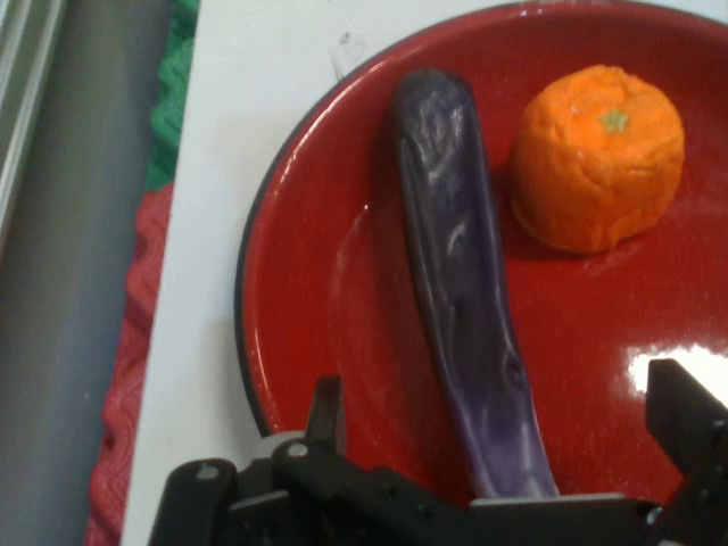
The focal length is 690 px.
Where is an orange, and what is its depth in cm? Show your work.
Position in the image: (598, 152)
Endpoints: (567, 252), (627, 72)
Size in the image = sqrt((627 - 567)^2 + (252 - 72)^2) = 190 px
Physical size ≈ 6.7 cm
Distance = focal length * physical size / size in the image = 690 * 6.7 / 190 = 24.3 cm
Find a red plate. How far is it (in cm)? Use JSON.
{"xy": [330, 296], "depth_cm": 27.0}
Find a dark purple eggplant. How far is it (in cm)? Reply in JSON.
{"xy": [455, 249], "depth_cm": 24.0}
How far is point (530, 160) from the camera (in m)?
0.245
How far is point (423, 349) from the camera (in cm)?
26.0
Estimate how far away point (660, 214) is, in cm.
25.9
